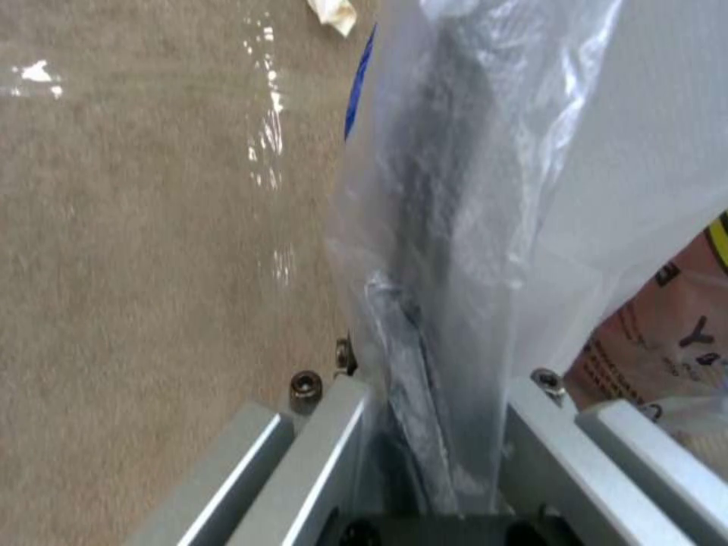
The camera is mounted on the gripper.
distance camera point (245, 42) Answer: Close to 0.449 m.
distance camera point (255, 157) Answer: Close to 0.424 m.
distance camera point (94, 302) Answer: Close to 0.342 m.
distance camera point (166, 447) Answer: Close to 0.336 m.
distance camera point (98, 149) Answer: Close to 0.371 m.
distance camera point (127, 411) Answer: Close to 0.333 m.
